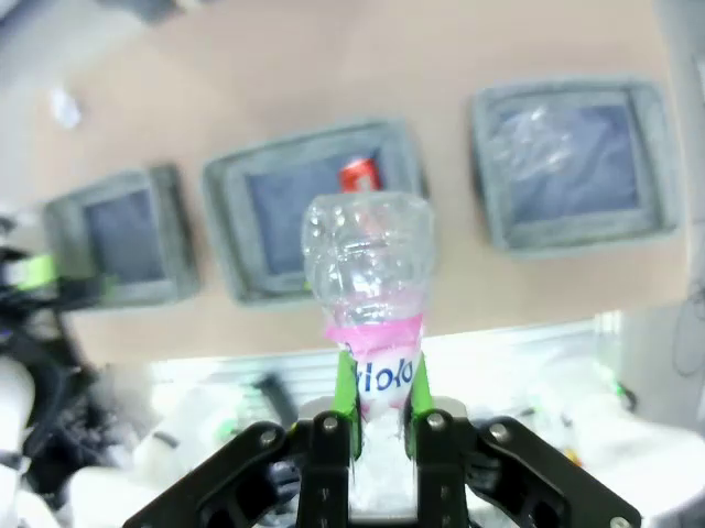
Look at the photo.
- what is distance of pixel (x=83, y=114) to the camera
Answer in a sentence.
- Pixel (x=83, y=114) has a depth from the camera of 607mm.
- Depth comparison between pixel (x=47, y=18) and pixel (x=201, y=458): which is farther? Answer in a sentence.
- Of pixel (x=47, y=18) and pixel (x=201, y=458), the camera is farther from pixel (x=47, y=18).
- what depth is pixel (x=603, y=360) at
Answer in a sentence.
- Pixel (x=603, y=360) is at a depth of 712mm.
